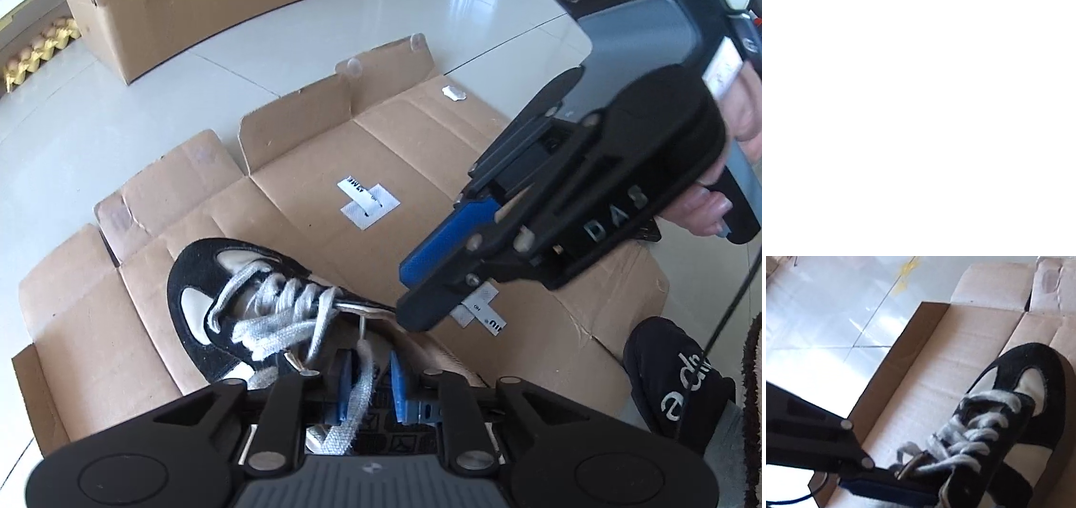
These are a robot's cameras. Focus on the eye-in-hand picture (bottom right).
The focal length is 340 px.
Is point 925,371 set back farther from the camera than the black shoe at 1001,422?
yes
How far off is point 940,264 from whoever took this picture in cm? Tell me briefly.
Estimated at 57.9 cm.
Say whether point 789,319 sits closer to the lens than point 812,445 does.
no
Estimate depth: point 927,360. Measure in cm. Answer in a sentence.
It's roughly 43.1 cm from the lens.
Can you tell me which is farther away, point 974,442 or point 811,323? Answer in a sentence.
Point 811,323 is more distant.
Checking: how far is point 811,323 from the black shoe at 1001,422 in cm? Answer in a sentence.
It comes to 79.8 cm.
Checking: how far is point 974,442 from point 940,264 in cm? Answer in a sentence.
It comes to 45.0 cm.
